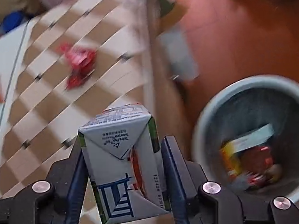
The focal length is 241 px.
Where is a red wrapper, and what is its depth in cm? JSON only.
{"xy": [81, 65], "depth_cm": 33.6}
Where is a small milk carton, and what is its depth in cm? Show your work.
Position in the image: (123, 166)
Edges: (88, 172), (161, 156)
Size in pixels = sqrt((161 - 88)^2 + (172 - 156)^2) = 75 px
Physical size ≈ 3.1 cm
Distance = focal length * physical size / size in pixels = 241 * 3.1 / 75 = 10.0 cm
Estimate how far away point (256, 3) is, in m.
0.788
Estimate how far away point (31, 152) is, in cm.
33.9
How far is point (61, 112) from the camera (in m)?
0.348
